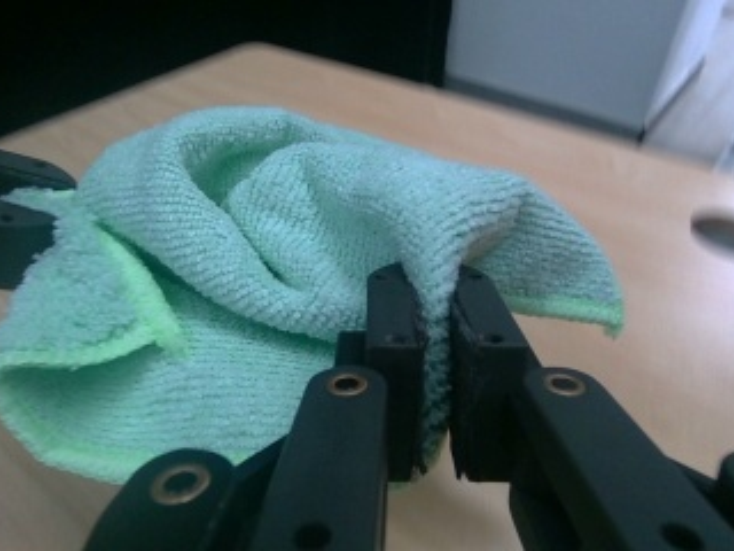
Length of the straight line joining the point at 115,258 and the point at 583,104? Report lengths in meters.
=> 1.856 m.
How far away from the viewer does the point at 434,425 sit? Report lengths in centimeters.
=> 8.5 cm.
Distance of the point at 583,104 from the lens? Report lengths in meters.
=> 1.676 m.
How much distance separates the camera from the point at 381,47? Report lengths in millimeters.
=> 1596 mm.
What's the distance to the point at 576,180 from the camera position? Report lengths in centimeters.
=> 36.9 cm.
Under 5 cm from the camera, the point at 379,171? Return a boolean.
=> False
